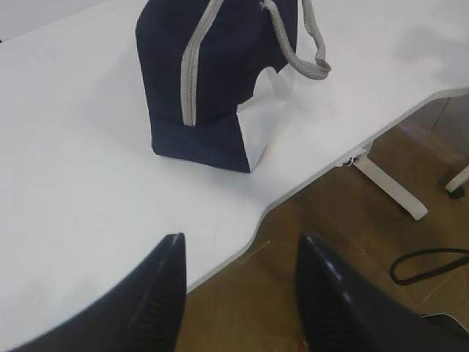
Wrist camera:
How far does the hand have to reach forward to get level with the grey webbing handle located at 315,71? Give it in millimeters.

The grey webbing handle located at 315,71: 309 mm.

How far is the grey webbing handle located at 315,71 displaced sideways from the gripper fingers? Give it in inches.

About 3.3 in to the right.

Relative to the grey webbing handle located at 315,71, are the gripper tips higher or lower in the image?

The gripper tips are lower in the image.

